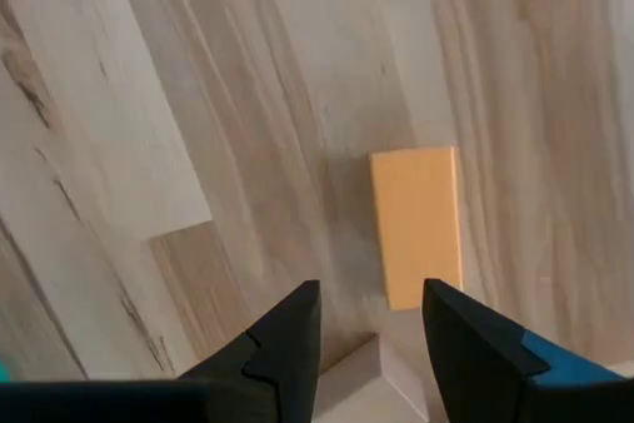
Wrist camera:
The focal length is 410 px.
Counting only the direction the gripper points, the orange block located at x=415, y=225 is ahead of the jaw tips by 4.7 cm.
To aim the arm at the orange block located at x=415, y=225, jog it 1.9 cm to the right and 0.3 cm up.
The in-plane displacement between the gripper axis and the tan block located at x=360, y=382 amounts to 0.1 cm to the left and 5.8 cm down.
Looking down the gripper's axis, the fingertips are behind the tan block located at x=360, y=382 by 3.2 cm.
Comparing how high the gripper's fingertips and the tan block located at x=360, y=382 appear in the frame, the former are higher.
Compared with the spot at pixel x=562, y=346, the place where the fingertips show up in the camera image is higher.
